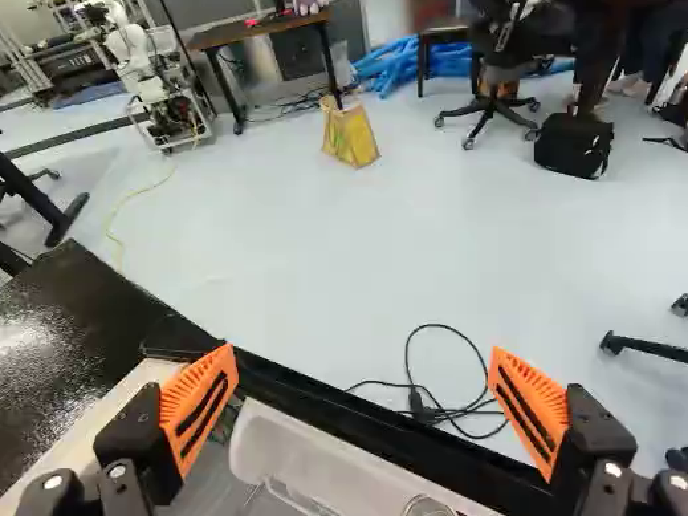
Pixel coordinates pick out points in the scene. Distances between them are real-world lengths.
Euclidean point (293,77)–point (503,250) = 2.6 metres
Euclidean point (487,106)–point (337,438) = 2.4 metres
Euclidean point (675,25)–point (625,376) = 2.1 metres
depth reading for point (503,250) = 1.4 metres
